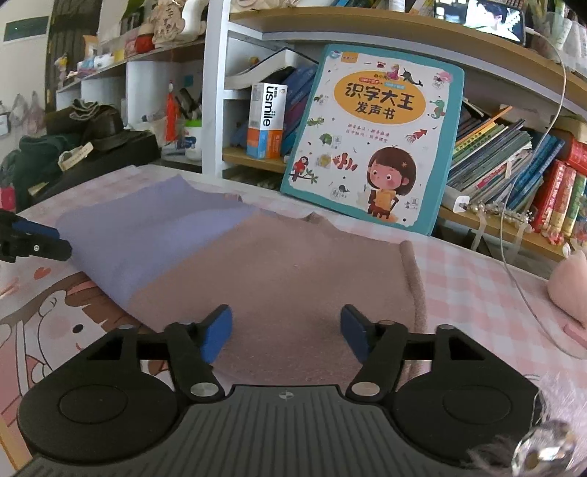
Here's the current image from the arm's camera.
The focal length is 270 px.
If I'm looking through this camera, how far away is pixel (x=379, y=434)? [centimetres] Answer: 4
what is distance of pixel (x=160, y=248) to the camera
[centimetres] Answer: 23
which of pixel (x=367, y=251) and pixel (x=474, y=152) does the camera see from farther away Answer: pixel (x=474, y=152)
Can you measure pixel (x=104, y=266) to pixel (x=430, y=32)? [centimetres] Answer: 53
